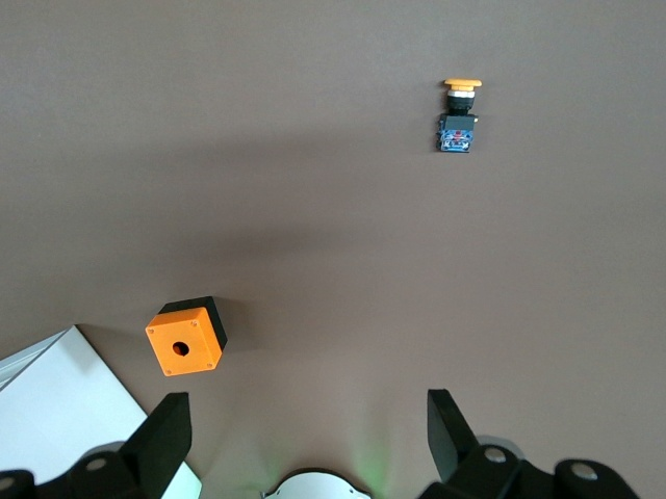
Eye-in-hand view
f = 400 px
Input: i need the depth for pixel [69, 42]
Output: Approximately 44.4 cm.
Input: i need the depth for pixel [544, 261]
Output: Approximately 52.8 cm.
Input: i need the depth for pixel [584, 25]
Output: Approximately 42.7 cm.
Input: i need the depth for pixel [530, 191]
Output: Approximately 49.4 cm.
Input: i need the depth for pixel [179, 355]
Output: Approximately 52.1 cm.
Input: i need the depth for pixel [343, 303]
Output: Approximately 55.7 cm.
